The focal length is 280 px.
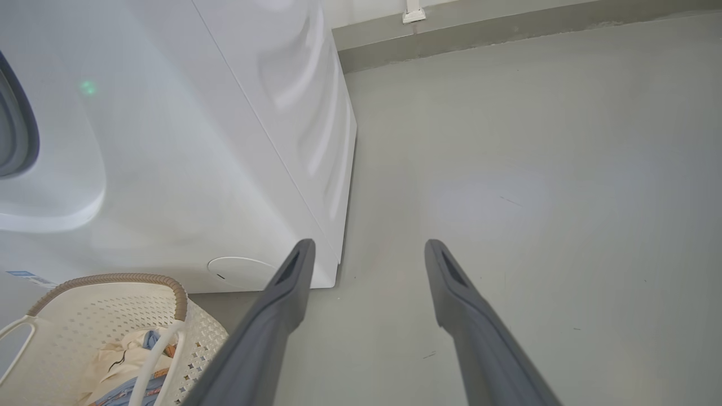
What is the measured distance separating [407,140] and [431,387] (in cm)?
44.9

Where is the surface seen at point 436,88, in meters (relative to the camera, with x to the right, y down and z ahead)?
(0.192, -0.287, 0.698)

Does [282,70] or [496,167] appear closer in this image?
[282,70]

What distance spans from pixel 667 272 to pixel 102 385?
76.6cm

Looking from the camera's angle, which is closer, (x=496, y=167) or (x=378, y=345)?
(x=378, y=345)

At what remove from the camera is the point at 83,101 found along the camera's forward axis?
184 mm

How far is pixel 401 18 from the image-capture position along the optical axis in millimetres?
883

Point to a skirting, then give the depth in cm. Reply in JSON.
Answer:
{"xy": [507, 25], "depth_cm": 73.7}

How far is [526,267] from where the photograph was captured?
14.59 inches

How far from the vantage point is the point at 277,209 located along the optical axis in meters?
0.275

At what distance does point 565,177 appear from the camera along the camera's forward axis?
439mm

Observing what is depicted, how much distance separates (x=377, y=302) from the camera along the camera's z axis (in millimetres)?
396

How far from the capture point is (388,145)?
0.606 m

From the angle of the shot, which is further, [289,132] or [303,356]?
[303,356]

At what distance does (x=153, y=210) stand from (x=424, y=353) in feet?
1.143

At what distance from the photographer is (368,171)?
57.2 centimetres

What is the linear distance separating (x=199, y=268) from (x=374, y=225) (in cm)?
27.2

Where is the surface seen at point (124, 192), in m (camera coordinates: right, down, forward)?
(-0.226, -0.010, 0.260)
